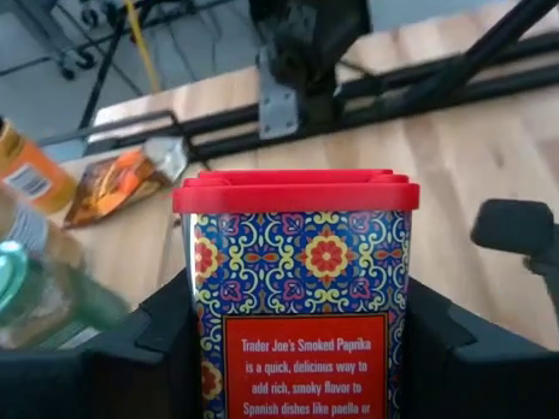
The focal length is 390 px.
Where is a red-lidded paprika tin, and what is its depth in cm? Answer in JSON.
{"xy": [298, 234], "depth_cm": 6.9}
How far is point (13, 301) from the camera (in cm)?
20.7
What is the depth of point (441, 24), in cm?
54.4
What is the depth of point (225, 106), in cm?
59.3
